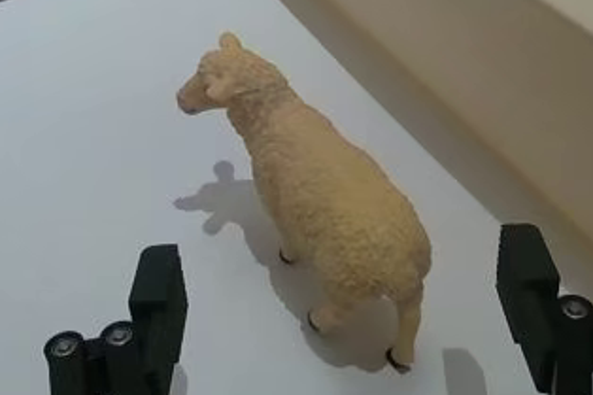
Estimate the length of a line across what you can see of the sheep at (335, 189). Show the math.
Physical size ≈ 3.5 cm
Edge pixels: (273, 227), (379, 164)
Size in pixels = √((379 - 273)² + (227 - 164)²) = 123 px
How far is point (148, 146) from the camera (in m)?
0.277
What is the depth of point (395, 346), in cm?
21.1
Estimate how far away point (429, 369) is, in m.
0.216
